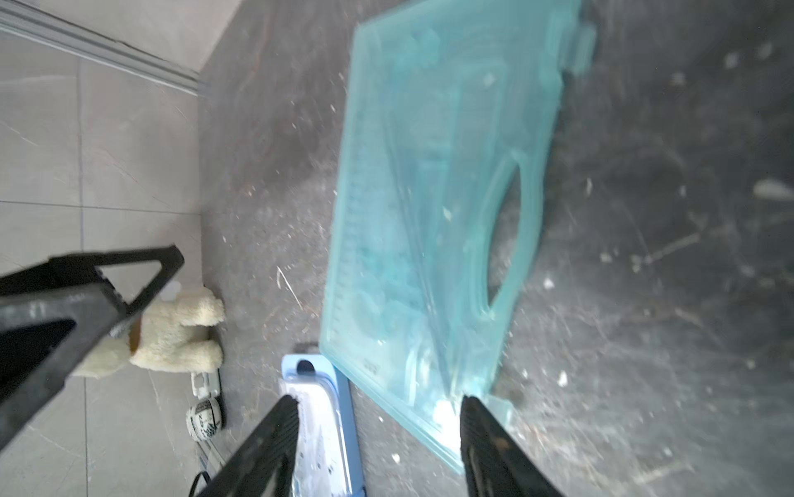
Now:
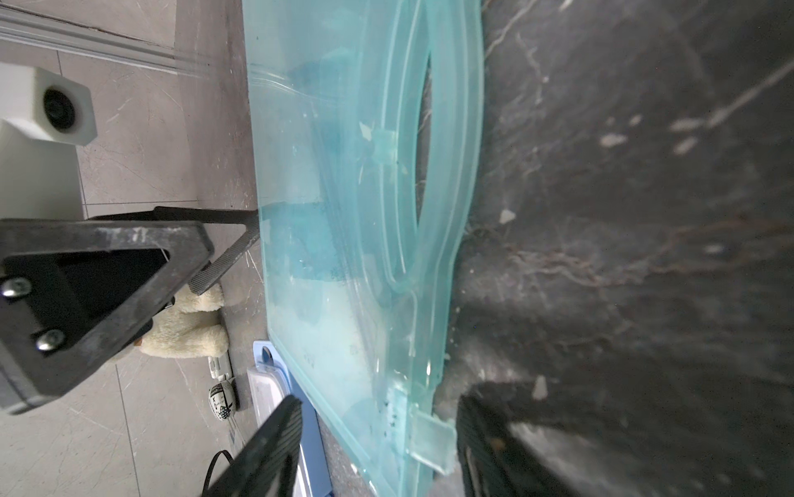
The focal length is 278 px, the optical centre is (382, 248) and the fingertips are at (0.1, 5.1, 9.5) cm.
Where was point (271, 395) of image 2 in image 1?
[309, 402]
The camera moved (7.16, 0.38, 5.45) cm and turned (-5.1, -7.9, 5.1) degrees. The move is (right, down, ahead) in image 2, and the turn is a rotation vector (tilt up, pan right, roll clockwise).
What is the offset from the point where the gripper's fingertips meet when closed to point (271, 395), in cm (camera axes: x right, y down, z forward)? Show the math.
Match in image 1: (309, 402)
Lens distortion: small
Without the rotation = (309, 402) rotated by (5.1, 7.9, -5.1) degrees = (363, 372)
Disparity in x = 363 - 271 = 92 px
Pixels from centre = 363 - 382 = -19 px
Depth = (focal length × move right - pixels from centre × move ahead) / disparity = (278 × 7.16 - (-19) × 5.45) / 92 = (1990.48 - (-103.55)) / 92 = 2094.03 / 92 = 22.8 cm
Right of the camera ≈ -9.1 cm
Down from the camera ≈ 11.1 cm
From the fingertips = (right, down, depth) - fingertips = (-9.1, 11.1, 22.8) - (0.1, 5.1, 9.5) = (-9.2, 6.0, 13.3) cm
Between the fingers? no
